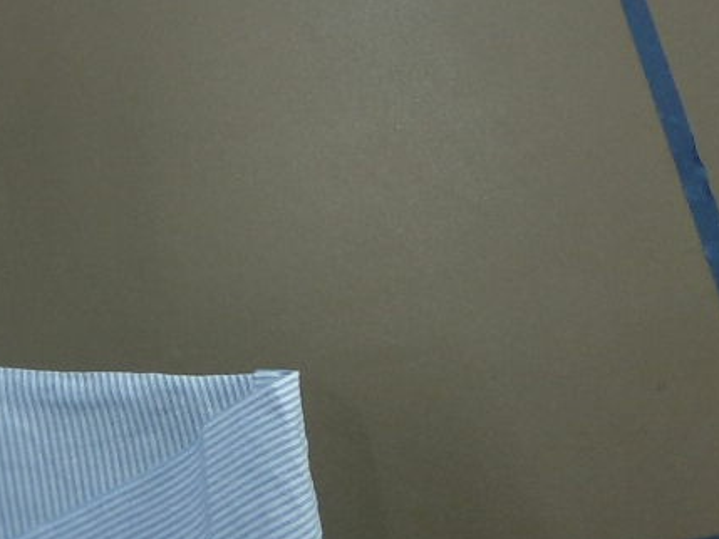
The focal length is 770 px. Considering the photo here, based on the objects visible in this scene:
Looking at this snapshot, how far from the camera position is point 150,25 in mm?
297

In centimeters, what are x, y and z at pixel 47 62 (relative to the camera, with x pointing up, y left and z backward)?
(8.1, 12.1, -29.1)

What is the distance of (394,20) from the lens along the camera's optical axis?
0.303 meters

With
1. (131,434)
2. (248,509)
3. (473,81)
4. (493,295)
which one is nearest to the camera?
(248,509)

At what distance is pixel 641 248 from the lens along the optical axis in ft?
0.918

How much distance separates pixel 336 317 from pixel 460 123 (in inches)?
3.46

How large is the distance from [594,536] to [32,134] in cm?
23.9

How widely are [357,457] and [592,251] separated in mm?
109

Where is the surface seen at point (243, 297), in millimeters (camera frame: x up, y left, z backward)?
(-10, 40, -268)

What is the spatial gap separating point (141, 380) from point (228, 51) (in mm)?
131

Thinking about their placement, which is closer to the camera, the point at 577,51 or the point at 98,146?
the point at 98,146

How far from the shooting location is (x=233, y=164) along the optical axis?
0.925 feet

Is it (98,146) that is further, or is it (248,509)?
(98,146)

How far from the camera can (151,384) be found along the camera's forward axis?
0.254 meters

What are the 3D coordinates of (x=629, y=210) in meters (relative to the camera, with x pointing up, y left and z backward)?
(0.021, -0.096, -0.284)

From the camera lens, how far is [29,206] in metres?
0.273

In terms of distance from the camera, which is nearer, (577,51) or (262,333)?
(262,333)

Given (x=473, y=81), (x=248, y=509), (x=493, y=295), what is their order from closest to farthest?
(x=248, y=509)
(x=493, y=295)
(x=473, y=81)

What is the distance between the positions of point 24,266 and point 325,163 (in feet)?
0.375

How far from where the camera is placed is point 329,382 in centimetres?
26.1

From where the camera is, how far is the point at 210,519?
0.233 metres

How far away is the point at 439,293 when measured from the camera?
272 mm

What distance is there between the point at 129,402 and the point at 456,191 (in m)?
0.136
